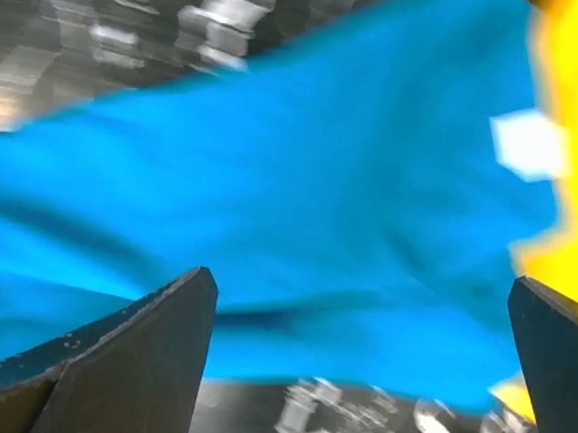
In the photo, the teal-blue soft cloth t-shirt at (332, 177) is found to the left of the gripper.
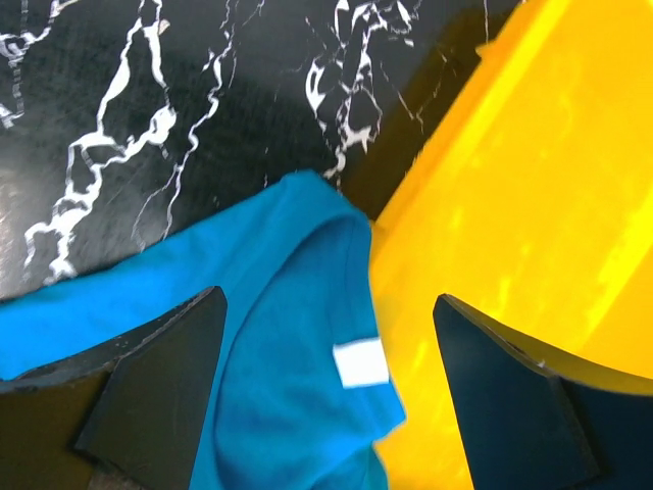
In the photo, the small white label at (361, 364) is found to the right of the gripper.
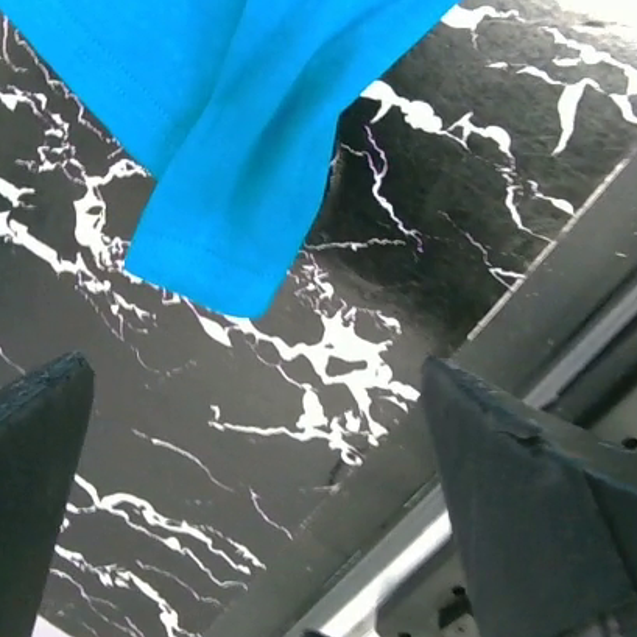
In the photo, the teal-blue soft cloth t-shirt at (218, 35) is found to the left of the gripper.
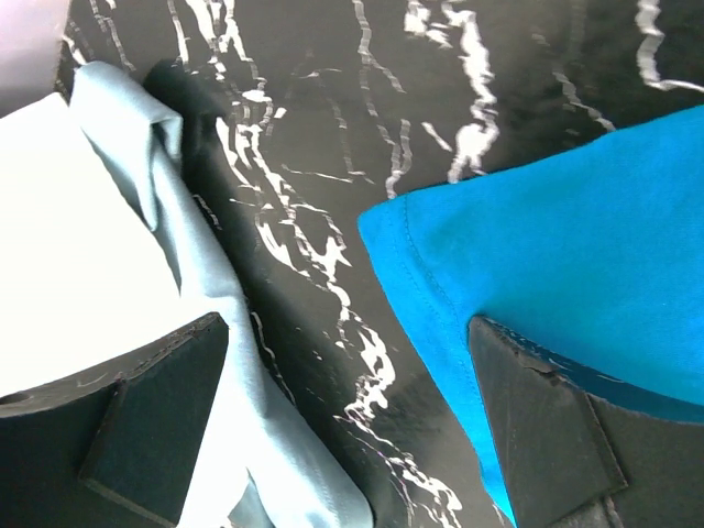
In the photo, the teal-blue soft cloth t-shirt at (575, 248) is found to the right of the gripper.
